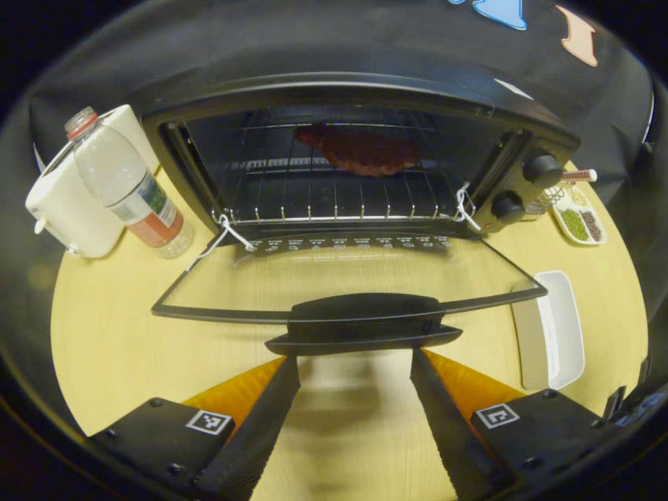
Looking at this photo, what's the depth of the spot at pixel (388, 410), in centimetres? 17.2
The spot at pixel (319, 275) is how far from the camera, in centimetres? 22.9
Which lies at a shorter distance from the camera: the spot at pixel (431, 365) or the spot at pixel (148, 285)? spot at pixel (431, 365)
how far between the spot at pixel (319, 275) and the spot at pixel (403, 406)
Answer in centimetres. 15.8
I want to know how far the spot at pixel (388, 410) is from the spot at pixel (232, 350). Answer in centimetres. 15.0
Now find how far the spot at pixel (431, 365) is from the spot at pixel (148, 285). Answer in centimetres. 28.3
